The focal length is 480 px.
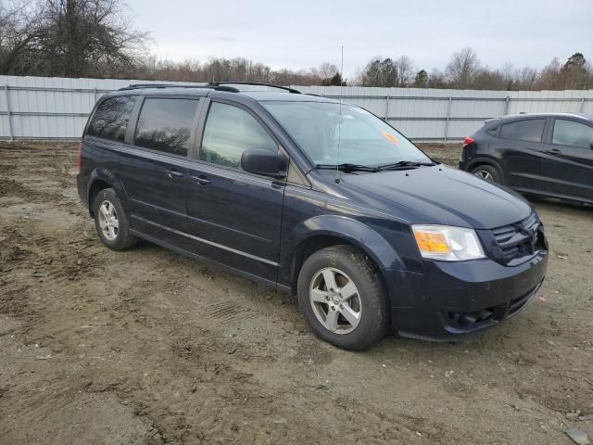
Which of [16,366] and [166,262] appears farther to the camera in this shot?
[166,262]

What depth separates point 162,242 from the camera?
16.0 feet

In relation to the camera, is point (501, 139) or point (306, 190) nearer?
point (306, 190)

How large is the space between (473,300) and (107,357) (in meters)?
2.50

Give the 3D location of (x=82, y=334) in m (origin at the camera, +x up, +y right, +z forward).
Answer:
(-0.85, -1.64, 3.70)

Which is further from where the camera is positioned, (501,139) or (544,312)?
(501,139)

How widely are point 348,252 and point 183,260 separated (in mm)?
2652

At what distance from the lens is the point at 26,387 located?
3.00 m

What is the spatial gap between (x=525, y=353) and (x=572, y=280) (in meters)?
1.96

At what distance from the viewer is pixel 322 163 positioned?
3.74 m

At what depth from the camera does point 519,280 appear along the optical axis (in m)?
3.25

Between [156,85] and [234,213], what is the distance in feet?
7.24

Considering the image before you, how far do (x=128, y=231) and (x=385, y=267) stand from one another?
3.30 meters

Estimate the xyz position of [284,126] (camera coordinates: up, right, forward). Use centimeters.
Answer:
(77, -9, 388)

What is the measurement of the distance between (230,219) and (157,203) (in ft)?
3.64

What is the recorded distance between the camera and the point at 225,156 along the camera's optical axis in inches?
164

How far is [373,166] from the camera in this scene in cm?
393

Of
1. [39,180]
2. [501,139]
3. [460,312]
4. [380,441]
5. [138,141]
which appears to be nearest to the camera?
[380,441]

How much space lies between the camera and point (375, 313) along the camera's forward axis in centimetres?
322

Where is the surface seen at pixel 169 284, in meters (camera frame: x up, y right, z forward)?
(-0.61, -1.25, 4.76)

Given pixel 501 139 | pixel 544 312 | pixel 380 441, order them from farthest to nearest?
pixel 501 139 → pixel 544 312 → pixel 380 441

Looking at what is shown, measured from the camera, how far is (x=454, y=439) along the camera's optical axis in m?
2.61

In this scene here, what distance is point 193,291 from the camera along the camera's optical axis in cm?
458
